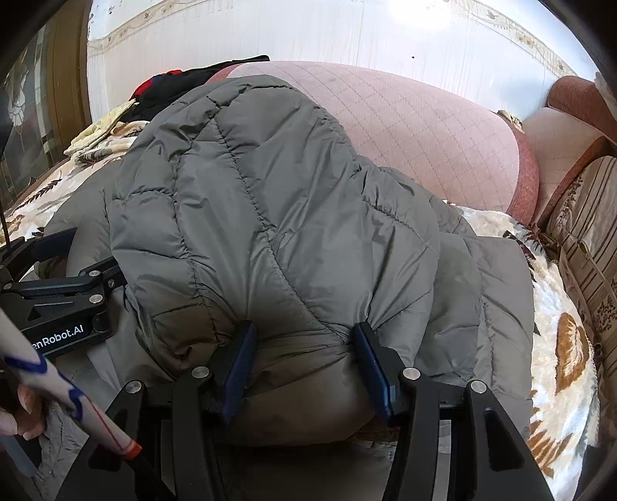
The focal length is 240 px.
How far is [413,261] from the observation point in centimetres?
12.2

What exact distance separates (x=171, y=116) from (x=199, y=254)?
0.09 m

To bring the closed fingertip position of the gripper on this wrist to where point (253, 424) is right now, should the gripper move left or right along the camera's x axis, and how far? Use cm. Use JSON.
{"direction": "left", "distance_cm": 2.3}

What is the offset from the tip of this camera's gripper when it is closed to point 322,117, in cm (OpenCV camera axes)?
(1.1, -13.4, 0.4)

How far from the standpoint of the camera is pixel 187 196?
100 mm

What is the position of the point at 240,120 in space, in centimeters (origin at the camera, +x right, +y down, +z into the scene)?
(-3.5, -8.0, 10.9)

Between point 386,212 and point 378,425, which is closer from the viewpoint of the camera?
point 378,425

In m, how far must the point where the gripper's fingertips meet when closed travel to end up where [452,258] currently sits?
0.11

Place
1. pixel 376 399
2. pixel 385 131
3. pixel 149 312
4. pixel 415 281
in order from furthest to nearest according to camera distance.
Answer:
1. pixel 385 131
2. pixel 415 281
3. pixel 149 312
4. pixel 376 399

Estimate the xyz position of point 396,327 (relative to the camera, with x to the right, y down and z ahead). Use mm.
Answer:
(46, 31, 110)

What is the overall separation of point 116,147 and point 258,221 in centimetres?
57.1

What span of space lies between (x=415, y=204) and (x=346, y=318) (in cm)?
9.1

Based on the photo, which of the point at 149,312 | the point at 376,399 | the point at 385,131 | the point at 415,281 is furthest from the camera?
the point at 385,131

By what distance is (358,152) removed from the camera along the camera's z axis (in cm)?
36.7

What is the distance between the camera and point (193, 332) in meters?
0.10

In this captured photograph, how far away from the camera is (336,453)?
0.09 metres

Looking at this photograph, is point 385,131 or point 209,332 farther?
point 385,131

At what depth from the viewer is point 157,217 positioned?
0.304 ft

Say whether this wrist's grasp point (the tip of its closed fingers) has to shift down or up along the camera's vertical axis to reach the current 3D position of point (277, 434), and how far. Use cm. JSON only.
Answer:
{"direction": "down", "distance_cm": 3.6}

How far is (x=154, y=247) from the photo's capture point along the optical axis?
9.3 centimetres

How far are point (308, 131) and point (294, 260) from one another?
7.8 centimetres

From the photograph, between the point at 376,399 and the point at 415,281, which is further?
the point at 415,281

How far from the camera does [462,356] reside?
10.3cm

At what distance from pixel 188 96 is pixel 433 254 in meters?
0.19

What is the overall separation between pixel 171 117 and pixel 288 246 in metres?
0.11

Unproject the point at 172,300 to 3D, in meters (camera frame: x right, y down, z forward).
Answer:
(-0.061, 0.015, 0.096)

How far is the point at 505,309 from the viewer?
0.402 ft
